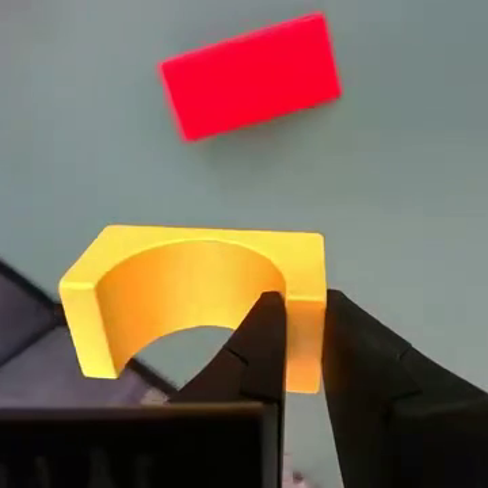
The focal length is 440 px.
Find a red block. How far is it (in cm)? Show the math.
Position in the image: (258, 76)
Edge pixels: (171, 102), (331, 54)
Apparent size = √((331 − 171)² + (102 − 54)²) = 167 px
Physical size ≈ 5.9 cm
Depth = focal length × physical size / apparent size = 440 × 5.9 / 167 = 15.5 cm
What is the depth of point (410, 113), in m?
0.150
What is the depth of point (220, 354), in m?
0.073
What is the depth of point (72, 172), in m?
0.230
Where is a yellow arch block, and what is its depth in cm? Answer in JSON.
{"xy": [160, 279], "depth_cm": 11.4}
